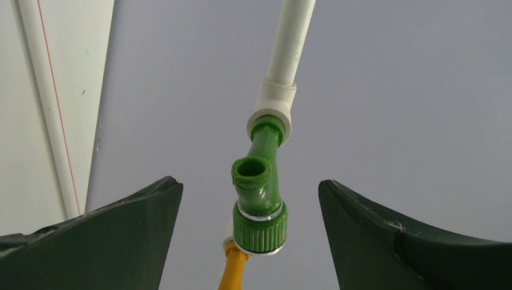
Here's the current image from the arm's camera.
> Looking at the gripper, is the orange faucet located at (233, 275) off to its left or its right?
left
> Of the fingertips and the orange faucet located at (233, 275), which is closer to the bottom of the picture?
the orange faucet located at (233, 275)
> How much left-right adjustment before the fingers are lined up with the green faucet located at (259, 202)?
right by 0.6 cm
